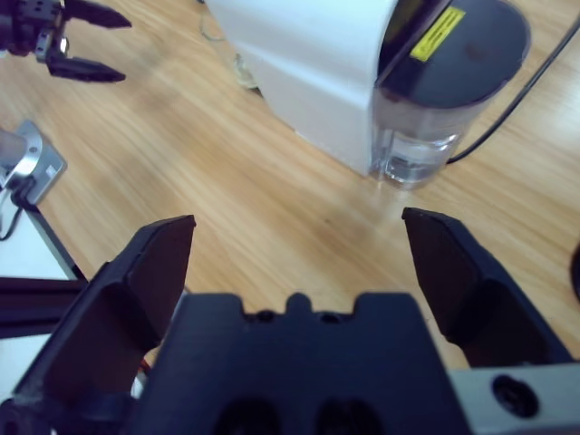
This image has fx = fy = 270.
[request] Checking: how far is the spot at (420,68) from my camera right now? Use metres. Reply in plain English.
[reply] Estimated at 0.182m.
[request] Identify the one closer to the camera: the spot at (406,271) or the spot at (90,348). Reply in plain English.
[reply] The spot at (90,348) is nearer.
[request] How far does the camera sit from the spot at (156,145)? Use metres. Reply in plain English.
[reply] Maybe 0.444m.
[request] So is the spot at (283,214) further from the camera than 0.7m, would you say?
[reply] No
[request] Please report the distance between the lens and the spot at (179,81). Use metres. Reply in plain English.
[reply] Looks like 0.462m.
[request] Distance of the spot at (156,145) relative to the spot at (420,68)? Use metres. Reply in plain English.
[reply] 0.412m or so.
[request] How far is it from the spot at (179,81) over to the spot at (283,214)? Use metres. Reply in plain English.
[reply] The distance is about 0.314m.
